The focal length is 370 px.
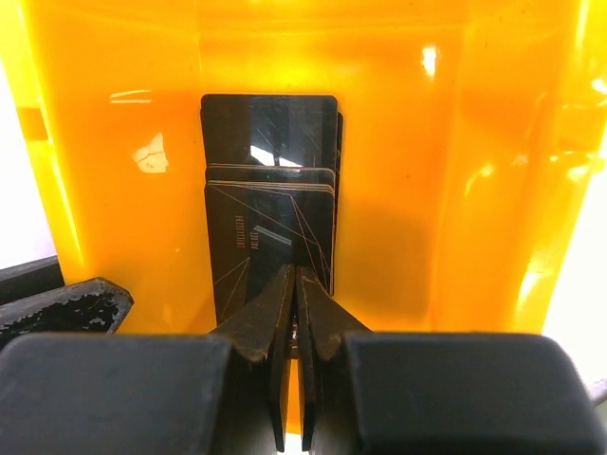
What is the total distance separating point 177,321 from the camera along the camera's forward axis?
143 mm

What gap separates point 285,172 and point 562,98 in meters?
0.10

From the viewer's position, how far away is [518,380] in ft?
0.10

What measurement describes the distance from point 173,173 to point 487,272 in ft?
0.35

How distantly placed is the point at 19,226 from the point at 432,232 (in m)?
0.21

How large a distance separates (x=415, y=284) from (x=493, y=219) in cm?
6.5

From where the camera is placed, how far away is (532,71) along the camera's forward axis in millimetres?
79

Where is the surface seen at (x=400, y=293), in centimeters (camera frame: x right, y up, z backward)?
(4.4, -3.0, -16.5)

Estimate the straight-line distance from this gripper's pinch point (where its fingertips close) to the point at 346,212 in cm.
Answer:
3.3

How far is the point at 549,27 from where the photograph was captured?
73 millimetres

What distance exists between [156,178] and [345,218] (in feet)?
0.25

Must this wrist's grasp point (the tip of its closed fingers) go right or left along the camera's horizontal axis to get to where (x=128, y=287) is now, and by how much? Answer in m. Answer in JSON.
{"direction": "left", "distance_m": 0.050}

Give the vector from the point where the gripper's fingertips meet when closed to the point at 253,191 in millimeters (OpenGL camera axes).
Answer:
(-16, 33, -2)

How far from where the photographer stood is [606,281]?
15.2 cm

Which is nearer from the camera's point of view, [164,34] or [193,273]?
[164,34]

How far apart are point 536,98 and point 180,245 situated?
0.12 metres

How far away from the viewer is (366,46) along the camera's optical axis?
0.13 m

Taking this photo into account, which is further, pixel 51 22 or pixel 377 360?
pixel 51 22

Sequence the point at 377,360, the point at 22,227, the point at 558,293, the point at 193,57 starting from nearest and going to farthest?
1. the point at 377,360
2. the point at 193,57
3. the point at 558,293
4. the point at 22,227

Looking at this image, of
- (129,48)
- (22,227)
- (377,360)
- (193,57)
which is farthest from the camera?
(22,227)

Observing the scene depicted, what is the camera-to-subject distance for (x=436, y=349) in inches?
1.29

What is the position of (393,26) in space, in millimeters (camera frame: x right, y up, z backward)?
(31, 69, -127)

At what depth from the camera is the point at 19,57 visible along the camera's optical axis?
3.08 inches

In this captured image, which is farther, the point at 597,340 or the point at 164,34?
the point at 597,340

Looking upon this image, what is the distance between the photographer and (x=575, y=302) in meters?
0.16

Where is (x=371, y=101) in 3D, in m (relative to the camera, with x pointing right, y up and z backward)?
(0.026, 0.046, -0.137)

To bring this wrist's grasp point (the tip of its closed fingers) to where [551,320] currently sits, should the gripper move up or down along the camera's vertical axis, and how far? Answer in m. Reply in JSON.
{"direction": "down", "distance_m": 0.023}
